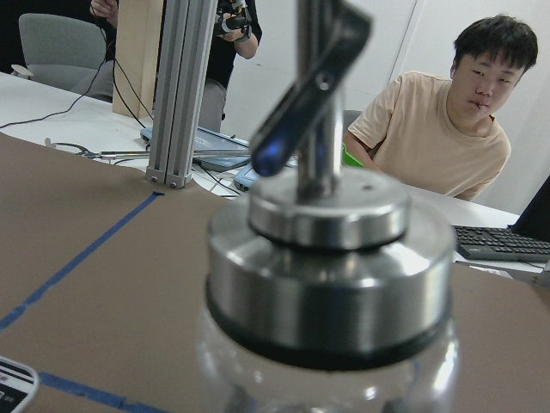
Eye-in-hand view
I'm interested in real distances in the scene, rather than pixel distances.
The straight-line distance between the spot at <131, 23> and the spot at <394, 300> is 125.8 cm.
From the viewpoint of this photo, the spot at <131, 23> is 118.3 cm away.
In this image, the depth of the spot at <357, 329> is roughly 17.2 cm.
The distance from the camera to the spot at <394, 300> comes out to 18.1 cm.
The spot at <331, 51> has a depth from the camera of 15.5 cm.
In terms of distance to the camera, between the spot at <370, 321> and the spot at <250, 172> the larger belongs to the spot at <250, 172>.
